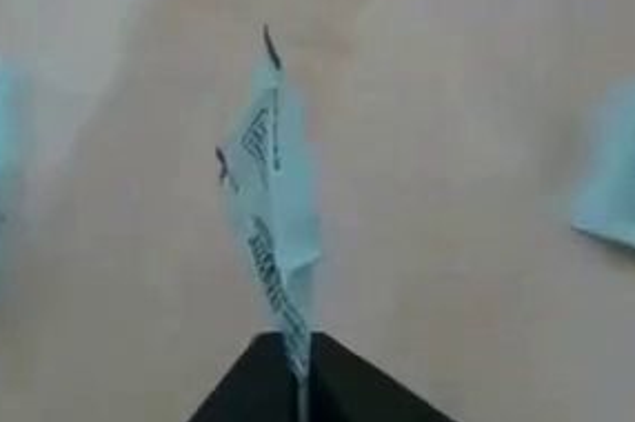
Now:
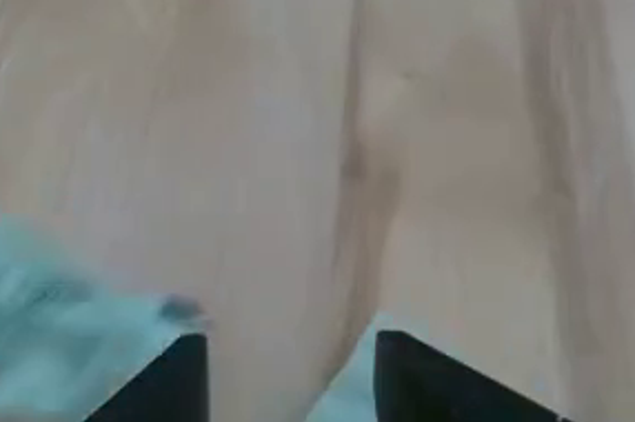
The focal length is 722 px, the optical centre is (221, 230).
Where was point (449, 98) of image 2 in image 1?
out of view
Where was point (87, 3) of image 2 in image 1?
out of view
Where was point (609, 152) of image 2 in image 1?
out of view
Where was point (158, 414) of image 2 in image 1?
on the gripper
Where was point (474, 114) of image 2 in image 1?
out of view
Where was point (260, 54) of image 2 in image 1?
out of view
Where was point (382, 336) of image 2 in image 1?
on the gripper
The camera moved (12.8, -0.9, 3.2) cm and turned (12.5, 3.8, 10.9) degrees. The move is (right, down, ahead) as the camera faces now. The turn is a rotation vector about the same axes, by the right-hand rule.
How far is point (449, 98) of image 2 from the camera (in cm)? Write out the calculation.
Match in image 1: out of view, so can't triangulate
Estimated depth ≈ 18.4 cm
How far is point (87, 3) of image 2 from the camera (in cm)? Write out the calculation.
Match in image 1: out of view, so can't triangulate
Estimated depth ≈ 19.4 cm
